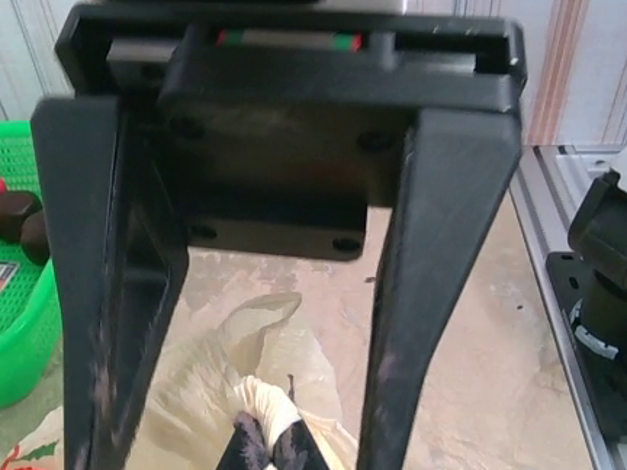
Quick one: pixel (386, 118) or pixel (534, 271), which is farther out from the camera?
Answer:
pixel (534, 271)
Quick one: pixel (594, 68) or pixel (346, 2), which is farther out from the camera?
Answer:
pixel (594, 68)
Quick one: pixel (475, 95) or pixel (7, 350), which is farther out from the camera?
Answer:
pixel (7, 350)
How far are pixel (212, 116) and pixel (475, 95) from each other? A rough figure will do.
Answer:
about 0.05 metres
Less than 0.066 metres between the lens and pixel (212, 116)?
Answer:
nope
